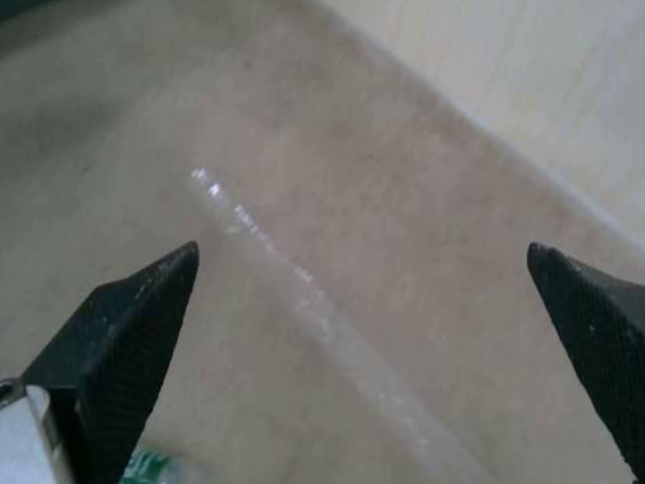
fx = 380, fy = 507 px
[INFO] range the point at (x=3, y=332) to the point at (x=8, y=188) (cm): 16.7
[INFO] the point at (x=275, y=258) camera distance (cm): 51.7
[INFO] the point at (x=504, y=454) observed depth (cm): 43.6
